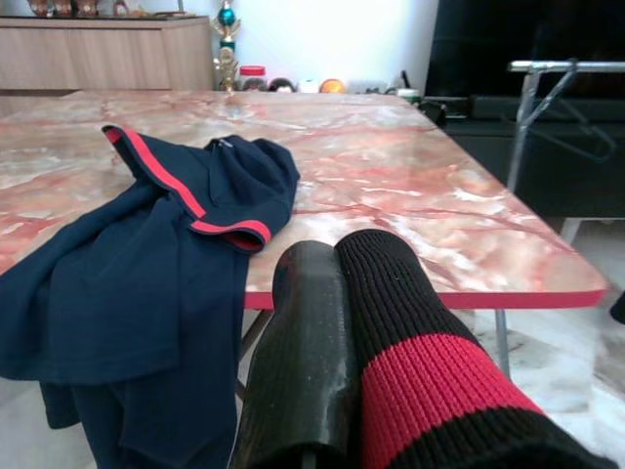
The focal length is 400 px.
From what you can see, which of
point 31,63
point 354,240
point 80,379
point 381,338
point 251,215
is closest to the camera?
point 381,338

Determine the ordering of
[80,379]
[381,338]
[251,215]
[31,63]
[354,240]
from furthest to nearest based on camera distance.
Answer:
1. [31,63]
2. [251,215]
3. [80,379]
4. [354,240]
5. [381,338]

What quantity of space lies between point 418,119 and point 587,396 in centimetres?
91.4

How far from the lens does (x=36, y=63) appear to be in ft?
3.356

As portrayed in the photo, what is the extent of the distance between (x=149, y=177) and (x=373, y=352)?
1.244ft

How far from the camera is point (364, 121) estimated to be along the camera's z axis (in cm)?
77.4

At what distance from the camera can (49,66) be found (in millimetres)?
1029

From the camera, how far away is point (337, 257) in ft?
0.295

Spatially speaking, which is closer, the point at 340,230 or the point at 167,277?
the point at 167,277

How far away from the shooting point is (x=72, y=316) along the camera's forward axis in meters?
0.284

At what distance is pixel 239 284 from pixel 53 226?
22.1 centimetres

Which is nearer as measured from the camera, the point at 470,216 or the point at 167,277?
the point at 167,277

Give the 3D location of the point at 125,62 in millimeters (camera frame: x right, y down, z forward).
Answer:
(-500, -453, 1032)

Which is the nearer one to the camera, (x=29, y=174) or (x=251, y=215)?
(x=251, y=215)

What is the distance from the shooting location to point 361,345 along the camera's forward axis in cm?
6.5

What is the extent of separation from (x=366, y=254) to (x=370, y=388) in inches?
1.13

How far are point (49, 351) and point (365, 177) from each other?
1.237 ft

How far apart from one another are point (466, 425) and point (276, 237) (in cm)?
32.2

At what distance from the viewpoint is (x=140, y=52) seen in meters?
1.023

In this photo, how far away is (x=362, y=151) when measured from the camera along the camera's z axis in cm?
60.4

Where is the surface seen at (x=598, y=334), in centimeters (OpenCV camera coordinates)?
(93.0, 33.0, 128.7)

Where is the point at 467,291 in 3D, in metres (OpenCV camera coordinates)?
(0.119, 0.045, 0.307)

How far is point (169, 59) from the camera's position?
1.044m
